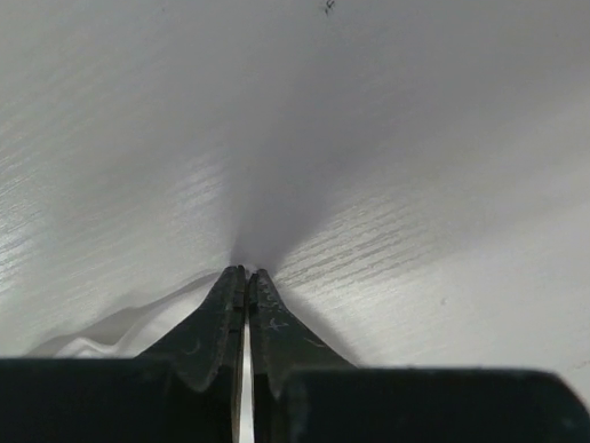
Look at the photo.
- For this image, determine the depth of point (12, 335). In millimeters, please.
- Around 170 mm.
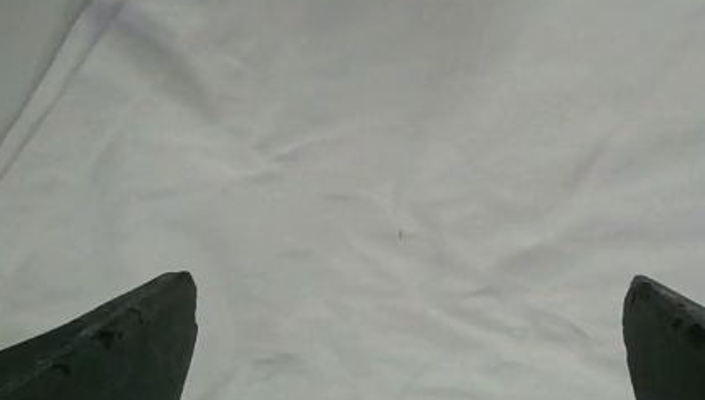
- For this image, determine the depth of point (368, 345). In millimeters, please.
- Around 291 mm.
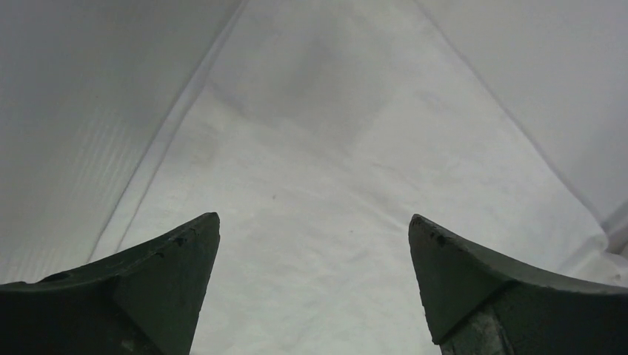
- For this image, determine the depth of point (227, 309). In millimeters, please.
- Around 242 mm.
